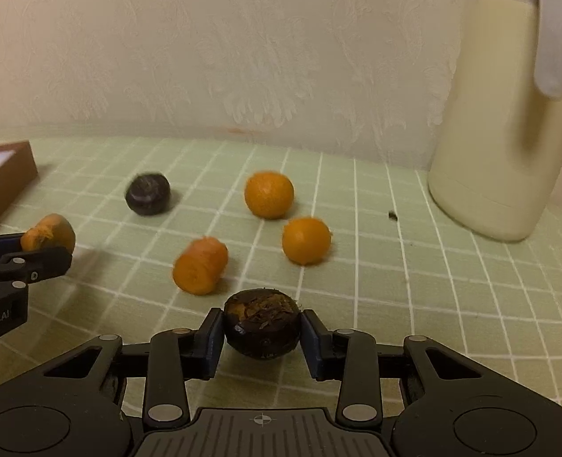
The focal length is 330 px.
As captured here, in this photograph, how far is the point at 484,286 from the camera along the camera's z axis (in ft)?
0.74

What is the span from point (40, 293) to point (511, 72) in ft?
1.30

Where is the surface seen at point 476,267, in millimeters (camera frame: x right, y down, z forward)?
(165, 31, 244)

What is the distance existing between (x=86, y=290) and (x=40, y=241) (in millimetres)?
51

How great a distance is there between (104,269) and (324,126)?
0.30m

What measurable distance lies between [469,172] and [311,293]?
0.18 meters

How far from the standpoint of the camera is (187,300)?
0.20 meters

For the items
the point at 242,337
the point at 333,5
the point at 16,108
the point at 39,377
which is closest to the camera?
the point at 39,377

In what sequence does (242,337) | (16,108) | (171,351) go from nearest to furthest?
(171,351) < (242,337) < (16,108)

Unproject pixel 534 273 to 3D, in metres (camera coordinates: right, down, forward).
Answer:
(0.238, 0.040, 0.240)

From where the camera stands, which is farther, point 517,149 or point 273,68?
point 273,68

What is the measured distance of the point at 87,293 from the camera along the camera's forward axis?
0.20m

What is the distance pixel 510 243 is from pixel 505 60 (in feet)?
0.57

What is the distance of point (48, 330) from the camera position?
0.551 feet

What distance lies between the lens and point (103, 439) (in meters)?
0.04

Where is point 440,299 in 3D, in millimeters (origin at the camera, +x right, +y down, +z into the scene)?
(115, 50, 215)

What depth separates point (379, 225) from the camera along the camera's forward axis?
0.914 feet

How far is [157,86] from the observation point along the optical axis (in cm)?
39.0

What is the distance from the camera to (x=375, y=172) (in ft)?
1.17

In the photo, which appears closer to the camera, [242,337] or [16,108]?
[242,337]

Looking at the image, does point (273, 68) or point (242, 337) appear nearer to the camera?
point (242, 337)

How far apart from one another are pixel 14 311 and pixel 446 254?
29.7 cm

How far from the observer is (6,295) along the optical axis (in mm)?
103
